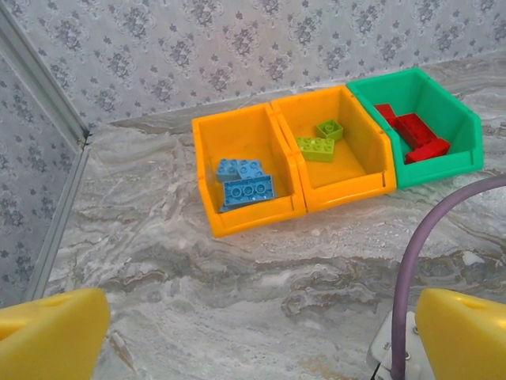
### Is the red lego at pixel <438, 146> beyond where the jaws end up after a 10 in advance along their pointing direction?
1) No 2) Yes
2) Yes

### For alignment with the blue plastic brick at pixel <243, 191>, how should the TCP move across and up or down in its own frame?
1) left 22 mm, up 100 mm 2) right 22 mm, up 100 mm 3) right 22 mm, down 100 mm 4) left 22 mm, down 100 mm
4) left 22 mm, down 100 mm

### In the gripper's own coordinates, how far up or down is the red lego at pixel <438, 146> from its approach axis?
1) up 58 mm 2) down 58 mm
2) down 58 mm

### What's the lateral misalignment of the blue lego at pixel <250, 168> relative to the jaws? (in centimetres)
Left 1.5 cm.

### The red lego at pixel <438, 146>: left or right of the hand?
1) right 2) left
1) right

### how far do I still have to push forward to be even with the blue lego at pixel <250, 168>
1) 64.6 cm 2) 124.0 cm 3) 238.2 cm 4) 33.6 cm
4) 33.6 cm

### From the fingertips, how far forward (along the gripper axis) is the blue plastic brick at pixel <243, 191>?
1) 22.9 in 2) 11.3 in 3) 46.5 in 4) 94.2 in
2) 11.3 in

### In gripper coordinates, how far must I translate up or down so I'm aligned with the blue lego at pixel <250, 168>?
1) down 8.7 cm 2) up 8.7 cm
1) down 8.7 cm

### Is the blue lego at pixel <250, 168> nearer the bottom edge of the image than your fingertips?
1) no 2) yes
1) no

